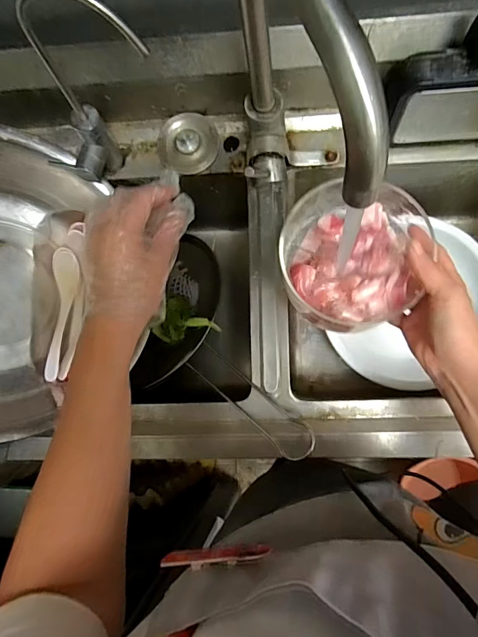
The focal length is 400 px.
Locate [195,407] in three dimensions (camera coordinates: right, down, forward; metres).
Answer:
(-0.056, 0.117, 0.527)

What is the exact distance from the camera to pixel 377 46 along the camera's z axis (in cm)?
43.9

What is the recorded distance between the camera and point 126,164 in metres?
0.575

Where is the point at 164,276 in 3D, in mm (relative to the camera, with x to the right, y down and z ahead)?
(-60, -34, 327)

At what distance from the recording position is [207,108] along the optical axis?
1.778 feet

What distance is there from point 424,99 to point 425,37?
0.071 meters

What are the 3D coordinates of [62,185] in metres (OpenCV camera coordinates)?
(-0.259, -0.196, 0.602)

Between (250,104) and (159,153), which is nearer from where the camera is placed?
(250,104)

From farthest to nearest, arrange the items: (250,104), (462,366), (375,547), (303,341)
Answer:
(303,341)
(250,104)
(462,366)
(375,547)

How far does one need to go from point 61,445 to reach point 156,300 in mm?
129

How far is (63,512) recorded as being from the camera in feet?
0.926

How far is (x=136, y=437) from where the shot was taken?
19.93 inches

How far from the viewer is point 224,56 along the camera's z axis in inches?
18.20

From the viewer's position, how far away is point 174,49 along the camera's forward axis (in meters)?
0.462

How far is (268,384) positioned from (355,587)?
29.1cm

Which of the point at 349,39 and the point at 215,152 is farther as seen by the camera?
the point at 215,152

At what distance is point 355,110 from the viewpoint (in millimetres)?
195

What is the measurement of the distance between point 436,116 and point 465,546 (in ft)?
1.481

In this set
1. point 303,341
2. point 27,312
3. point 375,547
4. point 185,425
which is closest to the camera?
point 375,547

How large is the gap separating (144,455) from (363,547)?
0.326 metres

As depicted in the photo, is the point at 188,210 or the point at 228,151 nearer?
the point at 188,210

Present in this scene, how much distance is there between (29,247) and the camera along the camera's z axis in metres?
0.618

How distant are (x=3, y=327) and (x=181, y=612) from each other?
492 millimetres
